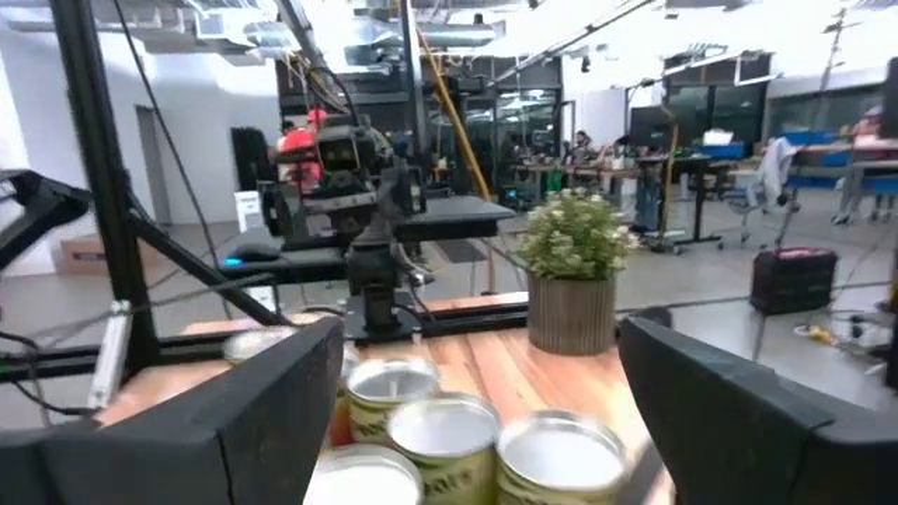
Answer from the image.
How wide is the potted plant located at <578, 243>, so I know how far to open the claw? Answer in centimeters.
13.0 cm.

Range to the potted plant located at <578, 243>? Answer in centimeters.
62.8 cm.

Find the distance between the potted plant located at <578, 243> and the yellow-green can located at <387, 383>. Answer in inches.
15.7 in.

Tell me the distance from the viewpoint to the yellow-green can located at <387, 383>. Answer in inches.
12.3 in.

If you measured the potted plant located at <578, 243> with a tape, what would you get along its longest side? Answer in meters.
0.232 m.

